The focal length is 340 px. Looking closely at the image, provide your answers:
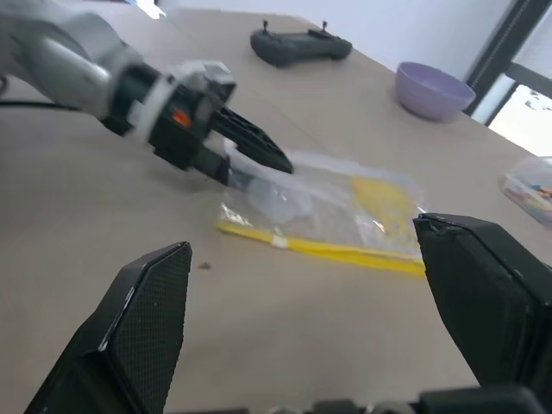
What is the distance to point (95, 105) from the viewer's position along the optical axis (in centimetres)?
23.9

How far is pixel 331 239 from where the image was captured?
29.3 centimetres

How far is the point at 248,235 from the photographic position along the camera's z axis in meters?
0.270

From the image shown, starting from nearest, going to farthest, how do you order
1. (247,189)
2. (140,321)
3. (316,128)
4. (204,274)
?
(140,321), (204,274), (247,189), (316,128)

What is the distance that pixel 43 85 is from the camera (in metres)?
0.236

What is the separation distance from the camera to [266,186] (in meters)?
0.314

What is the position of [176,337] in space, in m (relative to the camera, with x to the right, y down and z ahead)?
(-0.025, 0.034, 0.086)

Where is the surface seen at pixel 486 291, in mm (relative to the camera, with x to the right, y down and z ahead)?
(42, 17, 66)

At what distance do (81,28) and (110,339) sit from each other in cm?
24.0

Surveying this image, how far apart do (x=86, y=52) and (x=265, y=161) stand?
148 millimetres

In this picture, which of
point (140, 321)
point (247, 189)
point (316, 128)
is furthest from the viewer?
point (316, 128)

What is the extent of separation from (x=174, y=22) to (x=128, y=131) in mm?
388

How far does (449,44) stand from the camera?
2.755 feet

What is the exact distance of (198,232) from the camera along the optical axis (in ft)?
0.843

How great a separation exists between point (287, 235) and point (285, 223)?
12 millimetres

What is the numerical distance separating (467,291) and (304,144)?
1.074 ft

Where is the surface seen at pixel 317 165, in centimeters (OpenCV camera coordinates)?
(4.8, -4.3, 36.3)

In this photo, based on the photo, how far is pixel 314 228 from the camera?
29.5cm

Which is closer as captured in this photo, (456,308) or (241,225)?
(456,308)

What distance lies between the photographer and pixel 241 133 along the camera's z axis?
0.899ft

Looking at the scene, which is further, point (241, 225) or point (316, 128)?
point (316, 128)

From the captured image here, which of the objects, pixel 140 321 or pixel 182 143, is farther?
pixel 182 143

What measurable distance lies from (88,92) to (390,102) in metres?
0.481
